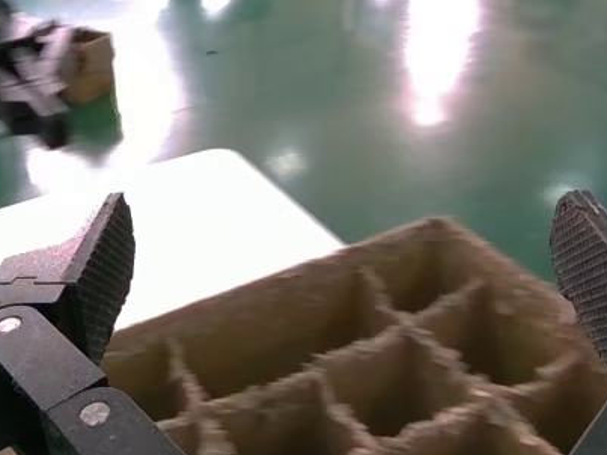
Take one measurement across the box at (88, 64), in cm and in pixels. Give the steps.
True size ≈ 36.1 cm
Edges: (88, 29), (88, 101)
Size in pixels = 101 - 29 = 72 px
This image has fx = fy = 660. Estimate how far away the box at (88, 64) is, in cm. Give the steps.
Distance = focal length * true size / size in pixels = 660 * 36.1 / 72 = 330.9 cm
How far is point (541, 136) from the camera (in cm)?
310.4
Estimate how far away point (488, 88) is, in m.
3.57
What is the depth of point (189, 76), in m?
3.65
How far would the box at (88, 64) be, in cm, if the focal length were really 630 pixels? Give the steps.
Distance = focal length * true size / size in pixels = 630 * 36.1 / 72 = 315.9 cm
